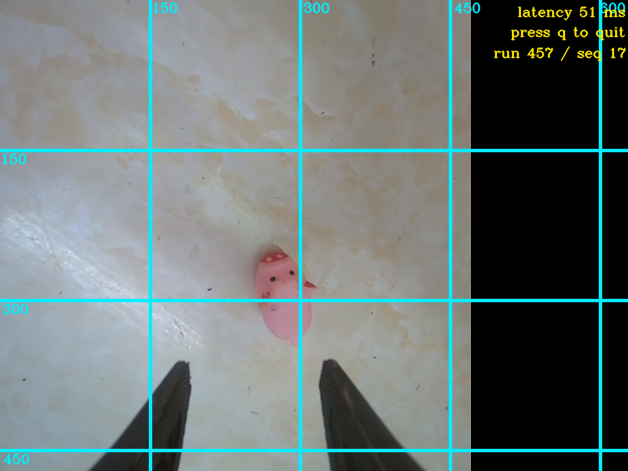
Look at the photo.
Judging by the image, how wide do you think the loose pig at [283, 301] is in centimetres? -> 3.2cm
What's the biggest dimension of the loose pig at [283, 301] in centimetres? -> 4.5cm
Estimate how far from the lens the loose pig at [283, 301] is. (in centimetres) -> 14.5cm
